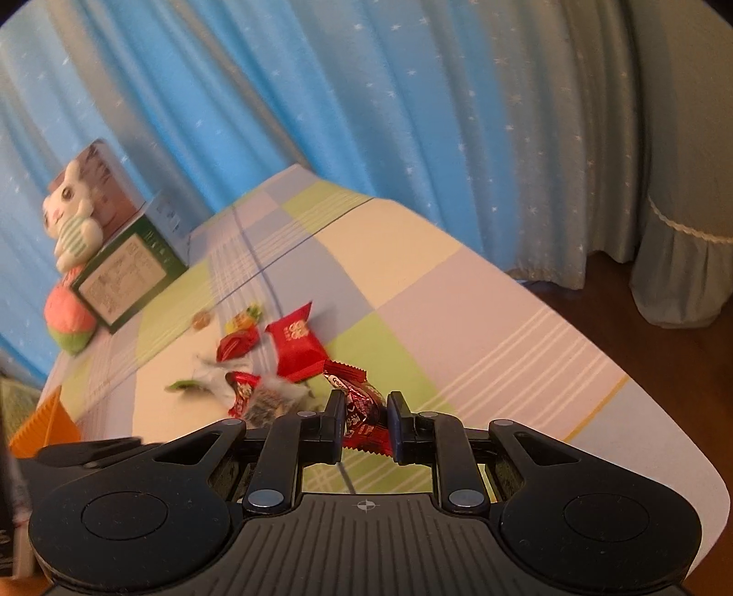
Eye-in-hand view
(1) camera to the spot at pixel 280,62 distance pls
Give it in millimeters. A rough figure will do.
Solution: Approx. 597 millimeters.
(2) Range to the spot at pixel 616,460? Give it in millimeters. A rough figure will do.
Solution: Approx. 133 millimeters.
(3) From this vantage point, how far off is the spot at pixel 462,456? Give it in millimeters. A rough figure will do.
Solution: Approx. 72 millimeters.
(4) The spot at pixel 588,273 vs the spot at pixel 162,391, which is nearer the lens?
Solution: The spot at pixel 162,391.
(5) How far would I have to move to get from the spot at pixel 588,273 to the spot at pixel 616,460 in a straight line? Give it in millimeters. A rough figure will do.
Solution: Approx. 1252 millimeters.
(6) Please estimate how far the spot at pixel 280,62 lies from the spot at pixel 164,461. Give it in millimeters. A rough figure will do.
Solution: Approx. 819 millimeters.
